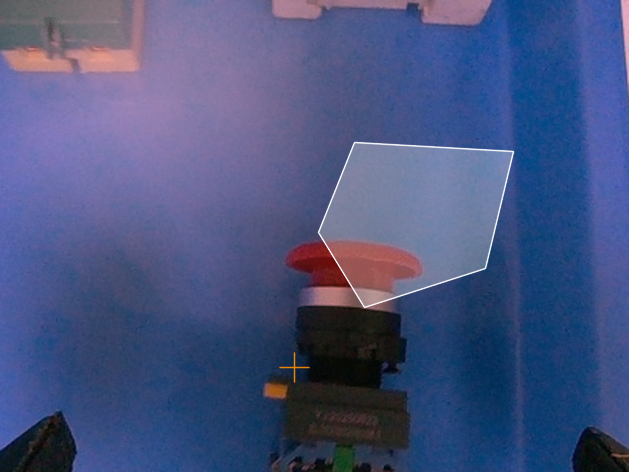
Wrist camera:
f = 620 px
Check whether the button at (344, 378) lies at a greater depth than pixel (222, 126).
no
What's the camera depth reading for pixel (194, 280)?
about 19.3 centimeters
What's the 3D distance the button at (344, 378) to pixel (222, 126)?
about 9.7 centimeters
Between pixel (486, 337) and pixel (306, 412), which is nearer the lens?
pixel (306, 412)
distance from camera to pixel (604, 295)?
about 17.5 centimeters
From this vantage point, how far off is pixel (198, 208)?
about 19.9 centimeters
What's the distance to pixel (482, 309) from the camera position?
about 19.7 centimeters
